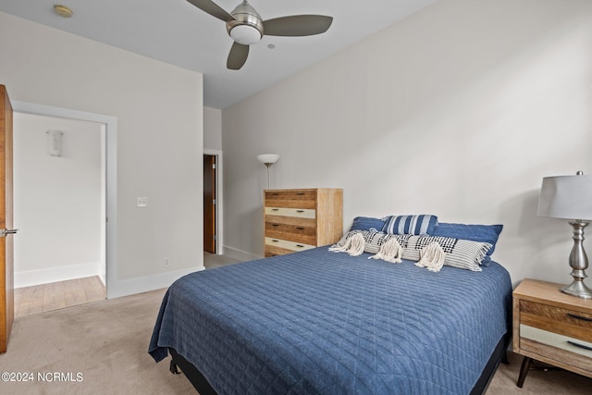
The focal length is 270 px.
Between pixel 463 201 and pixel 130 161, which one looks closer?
pixel 463 201

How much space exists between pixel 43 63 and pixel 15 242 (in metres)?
2.40

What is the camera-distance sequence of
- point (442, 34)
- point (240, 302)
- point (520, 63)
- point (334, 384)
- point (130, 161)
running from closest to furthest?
point (334, 384), point (240, 302), point (520, 63), point (442, 34), point (130, 161)

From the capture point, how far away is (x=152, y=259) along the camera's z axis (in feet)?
11.5

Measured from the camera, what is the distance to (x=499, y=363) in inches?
71.8

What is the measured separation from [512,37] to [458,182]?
3.78ft

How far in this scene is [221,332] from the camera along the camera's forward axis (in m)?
1.18

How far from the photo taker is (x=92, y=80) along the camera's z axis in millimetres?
3080

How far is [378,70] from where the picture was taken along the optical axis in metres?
2.91

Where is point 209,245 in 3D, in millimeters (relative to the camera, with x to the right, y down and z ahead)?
(-1809, 1006, 5652)

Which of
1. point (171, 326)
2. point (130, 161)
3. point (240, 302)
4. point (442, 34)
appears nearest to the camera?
point (240, 302)

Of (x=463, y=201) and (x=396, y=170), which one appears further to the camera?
(x=396, y=170)

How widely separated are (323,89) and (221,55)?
1.35 metres

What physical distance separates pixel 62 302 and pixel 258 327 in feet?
10.6

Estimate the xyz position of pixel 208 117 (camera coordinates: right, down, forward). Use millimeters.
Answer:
(-1737, -1581, 5371)

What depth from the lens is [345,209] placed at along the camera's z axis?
3240mm

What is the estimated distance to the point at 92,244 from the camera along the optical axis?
4.18 m

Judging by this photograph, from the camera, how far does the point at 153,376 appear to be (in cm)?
176

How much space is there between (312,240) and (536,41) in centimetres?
249

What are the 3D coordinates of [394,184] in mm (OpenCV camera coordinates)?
(1011, -133, 2775)

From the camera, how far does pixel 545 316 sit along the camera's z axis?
1.56m

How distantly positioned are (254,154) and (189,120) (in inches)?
47.6
